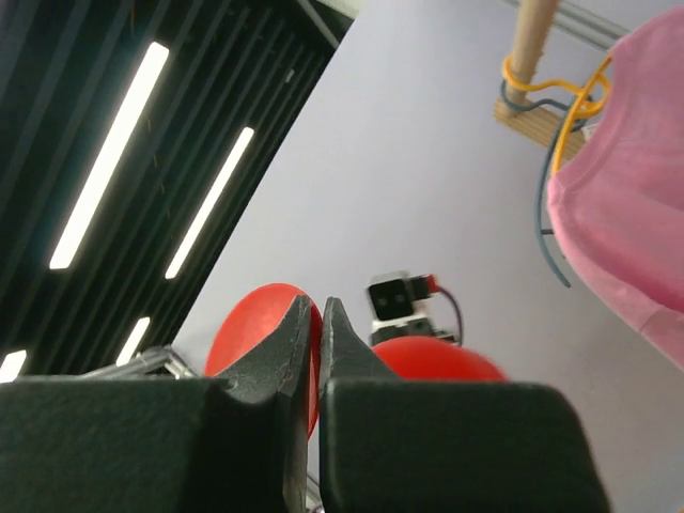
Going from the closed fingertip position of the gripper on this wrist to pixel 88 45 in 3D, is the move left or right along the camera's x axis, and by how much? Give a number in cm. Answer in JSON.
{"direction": "left", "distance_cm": 97.9}

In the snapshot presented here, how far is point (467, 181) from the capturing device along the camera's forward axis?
773 millimetres

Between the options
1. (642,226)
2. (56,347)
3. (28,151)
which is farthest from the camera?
(56,347)

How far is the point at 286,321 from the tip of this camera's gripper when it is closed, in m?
0.034

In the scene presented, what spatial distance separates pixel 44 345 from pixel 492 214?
2604mm

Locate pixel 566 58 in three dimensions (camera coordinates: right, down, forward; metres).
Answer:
(0.401, -0.344, 0.724)

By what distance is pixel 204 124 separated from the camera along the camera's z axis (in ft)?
7.840

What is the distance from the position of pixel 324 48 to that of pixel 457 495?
3.189m

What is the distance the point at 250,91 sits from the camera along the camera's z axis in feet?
8.411

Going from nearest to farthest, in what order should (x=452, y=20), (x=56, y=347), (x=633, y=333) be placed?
(x=633, y=333), (x=452, y=20), (x=56, y=347)

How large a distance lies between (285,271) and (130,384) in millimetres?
878

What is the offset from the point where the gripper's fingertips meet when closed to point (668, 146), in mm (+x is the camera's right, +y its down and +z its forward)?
(325, -123, 248)

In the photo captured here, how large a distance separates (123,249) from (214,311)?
175.2 cm

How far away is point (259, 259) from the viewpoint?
924 millimetres

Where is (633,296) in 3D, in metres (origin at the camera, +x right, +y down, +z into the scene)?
(0.242, 0.035, 0.339)

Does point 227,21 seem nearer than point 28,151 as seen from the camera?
No

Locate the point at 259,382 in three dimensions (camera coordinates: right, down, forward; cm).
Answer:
(-1.5, 2.3, 7.6)

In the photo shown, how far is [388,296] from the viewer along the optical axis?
0.404 metres

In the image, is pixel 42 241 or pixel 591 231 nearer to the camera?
pixel 591 231

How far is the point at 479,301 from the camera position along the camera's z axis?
780 millimetres

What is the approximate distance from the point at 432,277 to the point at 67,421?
40.5cm

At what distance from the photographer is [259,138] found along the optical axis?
9.531ft

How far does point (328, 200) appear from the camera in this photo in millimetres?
863

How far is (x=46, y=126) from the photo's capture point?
5.411 ft

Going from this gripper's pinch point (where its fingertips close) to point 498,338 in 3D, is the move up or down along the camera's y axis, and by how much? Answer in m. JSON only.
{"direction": "down", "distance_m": 0.138}

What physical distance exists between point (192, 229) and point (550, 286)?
2558mm

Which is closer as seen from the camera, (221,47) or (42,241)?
(42,241)
